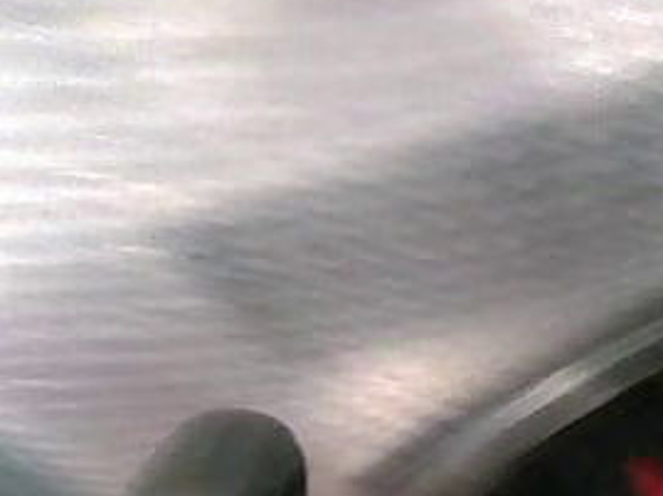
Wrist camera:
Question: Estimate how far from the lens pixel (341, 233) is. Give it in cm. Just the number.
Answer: 22.7

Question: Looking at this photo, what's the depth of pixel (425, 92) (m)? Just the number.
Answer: 0.203

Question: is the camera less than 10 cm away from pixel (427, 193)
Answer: nope

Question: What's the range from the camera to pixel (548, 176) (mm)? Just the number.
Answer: 230

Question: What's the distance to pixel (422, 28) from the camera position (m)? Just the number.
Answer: 0.191

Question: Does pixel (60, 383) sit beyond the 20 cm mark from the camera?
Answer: yep

